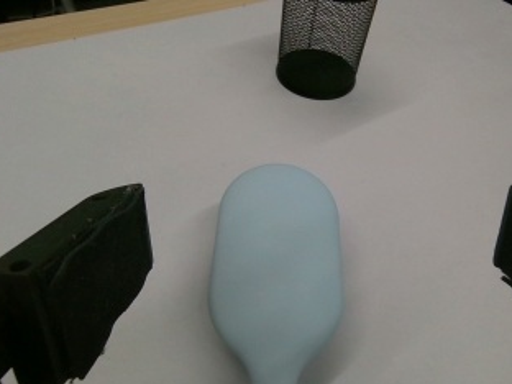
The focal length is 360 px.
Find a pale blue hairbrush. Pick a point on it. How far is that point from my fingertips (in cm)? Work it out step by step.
Where the fingertips would meet: pixel (331, 203), depth ≈ 11.2 cm
Pale blue hairbrush: pixel (274, 263), depth ≈ 19.2 cm
Forward = object depth - fingertip depth = 19.2 - 11.2 = 8.0 cm
Right of the fingertips ≈ -2.3 cm
Down from the fingertips ≈ 3.4 cm
Total distance = √(forward² + right² + down²) = √(8.0² + (-2.3)² + 3.4²) = 9.0 cm
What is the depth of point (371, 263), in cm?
24.5
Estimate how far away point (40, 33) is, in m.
0.397
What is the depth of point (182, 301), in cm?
21.3
